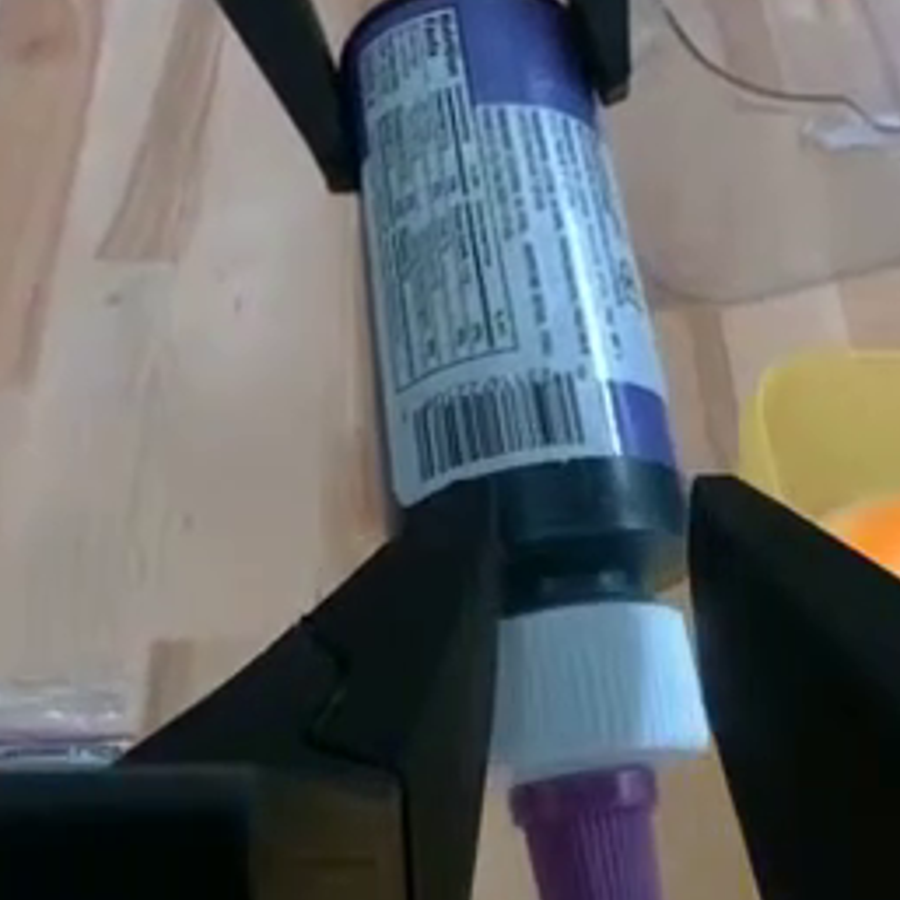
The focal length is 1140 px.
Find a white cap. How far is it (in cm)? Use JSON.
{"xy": [597, 709], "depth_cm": 10.4}
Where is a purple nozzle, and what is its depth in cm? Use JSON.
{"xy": [579, 810], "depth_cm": 10.4}
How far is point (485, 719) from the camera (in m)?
0.09
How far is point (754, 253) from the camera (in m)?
0.40
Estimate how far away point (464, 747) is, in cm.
7.9
